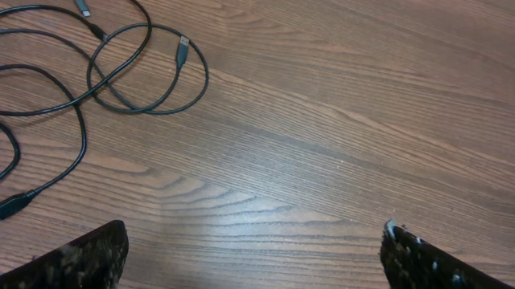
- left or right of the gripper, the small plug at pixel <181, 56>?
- left
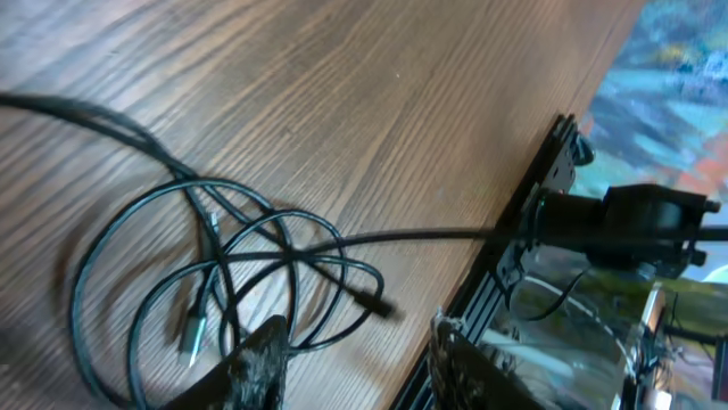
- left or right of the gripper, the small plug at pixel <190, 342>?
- left
